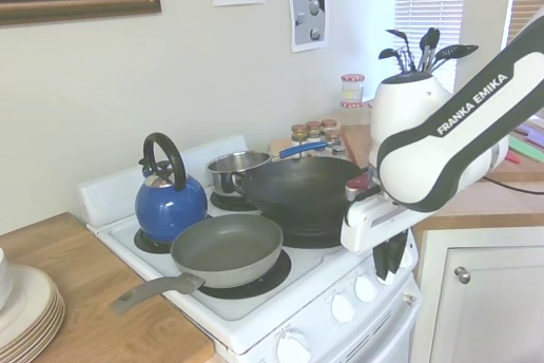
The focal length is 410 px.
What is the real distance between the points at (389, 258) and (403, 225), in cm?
6.5
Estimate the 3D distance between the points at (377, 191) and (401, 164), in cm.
15.7
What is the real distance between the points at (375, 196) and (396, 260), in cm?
15.3
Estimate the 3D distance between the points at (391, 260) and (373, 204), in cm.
14.3
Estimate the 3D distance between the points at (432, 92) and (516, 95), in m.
0.163
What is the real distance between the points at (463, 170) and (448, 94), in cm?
13.6
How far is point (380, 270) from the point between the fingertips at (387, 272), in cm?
1.5
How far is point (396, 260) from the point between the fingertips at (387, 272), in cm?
3.5
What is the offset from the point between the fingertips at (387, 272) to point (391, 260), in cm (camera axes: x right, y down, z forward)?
-0.3, -2.8, -2.9
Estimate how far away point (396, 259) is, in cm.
70.5
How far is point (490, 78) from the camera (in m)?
0.384
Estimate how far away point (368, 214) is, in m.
0.605
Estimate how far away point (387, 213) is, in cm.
63.4
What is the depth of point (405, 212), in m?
0.655
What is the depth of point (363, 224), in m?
0.606
